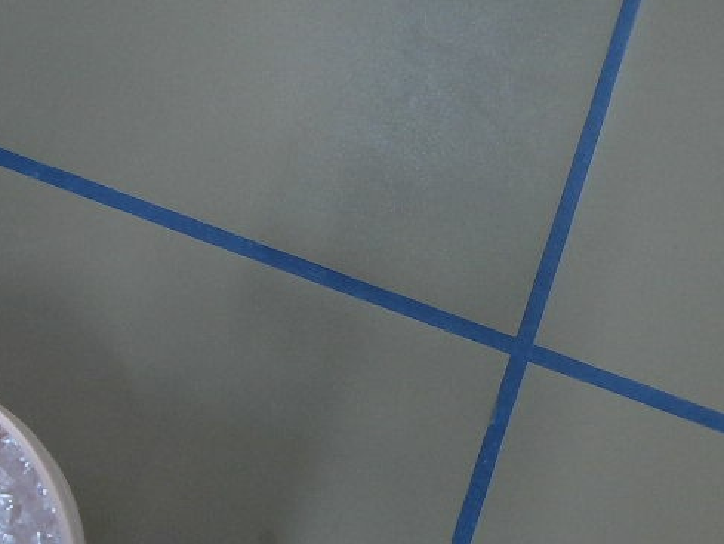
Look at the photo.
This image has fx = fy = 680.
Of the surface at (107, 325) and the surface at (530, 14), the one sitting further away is the surface at (530, 14).
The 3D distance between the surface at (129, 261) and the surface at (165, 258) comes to 0.8 inches.
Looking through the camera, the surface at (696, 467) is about 14.9 inches away.
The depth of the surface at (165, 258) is 14.8 inches.
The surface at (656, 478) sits 14.8 inches from the camera.
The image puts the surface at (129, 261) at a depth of 14.7 inches.
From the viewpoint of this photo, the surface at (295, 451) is 14.2 inches away.
